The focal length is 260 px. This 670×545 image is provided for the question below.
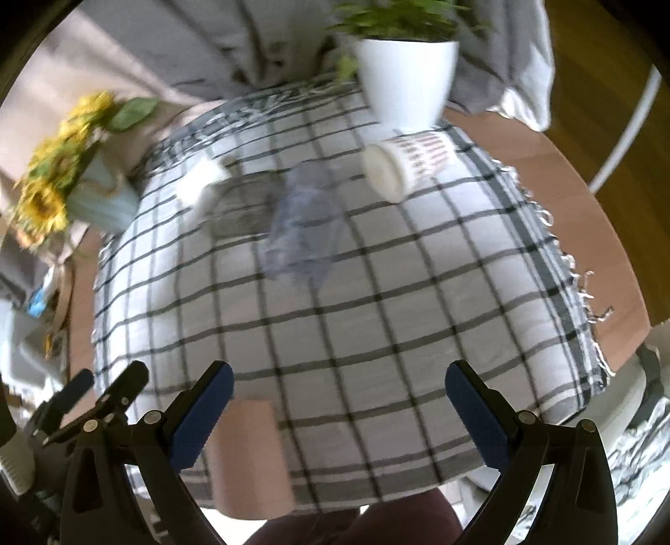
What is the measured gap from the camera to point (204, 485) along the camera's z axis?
0.669ft

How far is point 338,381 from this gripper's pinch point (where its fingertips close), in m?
0.111

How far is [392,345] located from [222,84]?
0.504 meters

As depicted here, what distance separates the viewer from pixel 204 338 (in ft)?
0.872

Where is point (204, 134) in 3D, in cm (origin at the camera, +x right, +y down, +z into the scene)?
(-25.7, -29.6, 38.3)

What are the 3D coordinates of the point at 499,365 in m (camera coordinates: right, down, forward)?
(0.154, 0.074, 0.205)

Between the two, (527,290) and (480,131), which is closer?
(527,290)

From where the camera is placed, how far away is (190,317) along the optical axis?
0.278m

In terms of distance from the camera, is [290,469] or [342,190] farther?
[342,190]

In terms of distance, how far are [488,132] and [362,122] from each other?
21.0 cm

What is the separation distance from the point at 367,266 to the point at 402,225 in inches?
2.47

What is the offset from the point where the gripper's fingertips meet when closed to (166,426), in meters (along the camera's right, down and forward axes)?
(-0.055, 0.007, -0.070)

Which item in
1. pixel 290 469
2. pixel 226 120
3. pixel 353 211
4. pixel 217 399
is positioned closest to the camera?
pixel 217 399

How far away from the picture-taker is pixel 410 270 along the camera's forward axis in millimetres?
254

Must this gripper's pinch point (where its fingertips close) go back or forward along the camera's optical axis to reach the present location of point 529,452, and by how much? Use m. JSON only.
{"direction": "back", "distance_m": 0.084}

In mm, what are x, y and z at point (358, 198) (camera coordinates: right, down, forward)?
(24, -106, 294)

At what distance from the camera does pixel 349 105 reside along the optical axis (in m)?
0.367

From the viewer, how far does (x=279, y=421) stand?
0.223 meters

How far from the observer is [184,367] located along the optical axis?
257 millimetres

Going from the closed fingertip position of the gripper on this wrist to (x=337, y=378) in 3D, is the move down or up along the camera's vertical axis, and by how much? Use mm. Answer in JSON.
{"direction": "down", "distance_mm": 47}

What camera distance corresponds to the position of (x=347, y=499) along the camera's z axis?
18.5 centimetres

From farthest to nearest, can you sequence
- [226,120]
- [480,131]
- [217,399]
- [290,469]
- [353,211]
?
[226,120] > [480,131] > [353,211] > [290,469] > [217,399]

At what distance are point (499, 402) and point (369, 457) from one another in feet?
0.577

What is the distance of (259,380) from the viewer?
0.240m

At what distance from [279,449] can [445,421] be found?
15.5 centimetres

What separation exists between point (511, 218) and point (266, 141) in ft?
1.243

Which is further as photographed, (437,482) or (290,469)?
(290,469)
